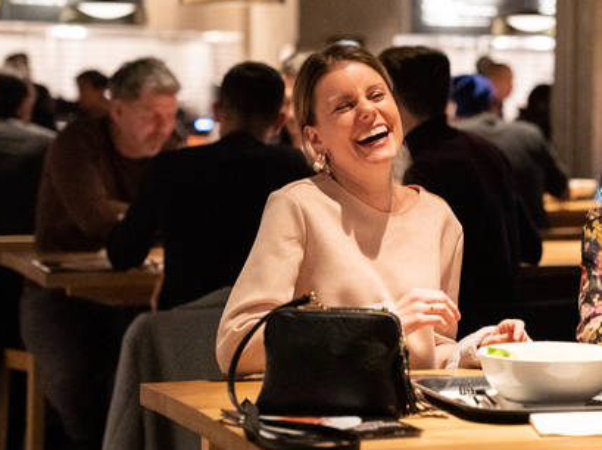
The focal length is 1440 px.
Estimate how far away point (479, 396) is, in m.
2.511
